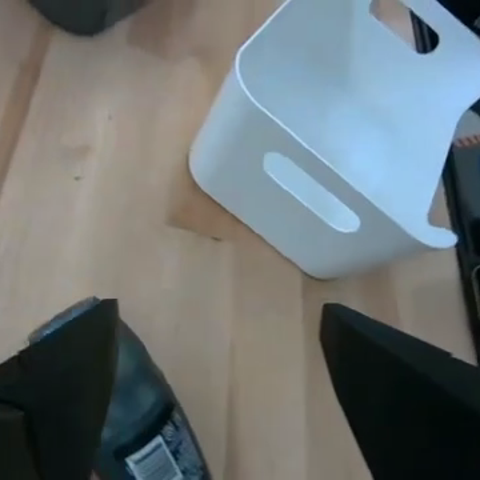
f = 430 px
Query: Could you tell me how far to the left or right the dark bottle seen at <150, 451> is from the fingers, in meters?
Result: Left by 0.022m.
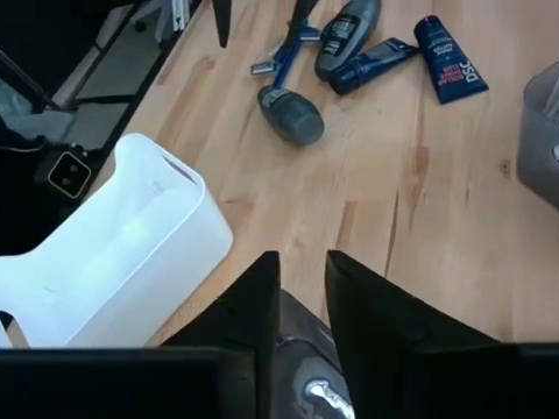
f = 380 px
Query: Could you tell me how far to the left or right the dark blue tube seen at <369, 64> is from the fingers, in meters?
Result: Right by 0.092m.
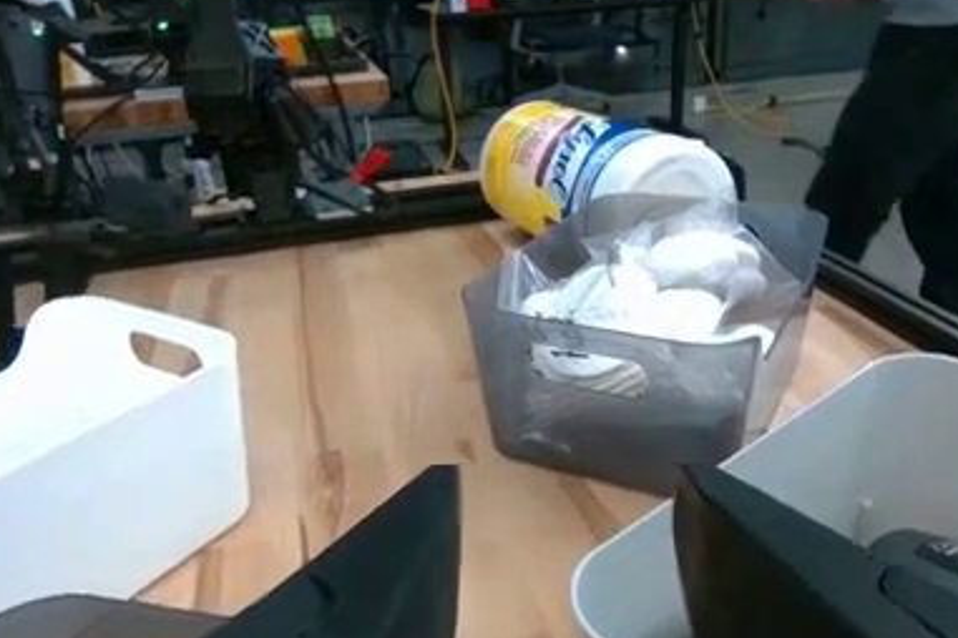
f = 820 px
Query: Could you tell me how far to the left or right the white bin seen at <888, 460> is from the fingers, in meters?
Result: Right by 0.138m.
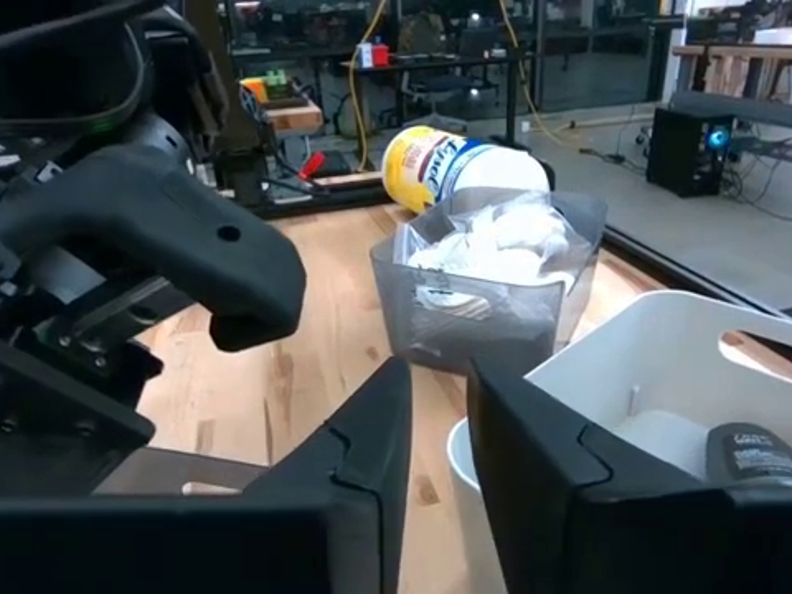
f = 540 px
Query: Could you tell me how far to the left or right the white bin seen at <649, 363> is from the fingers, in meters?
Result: Right by 0.139m.
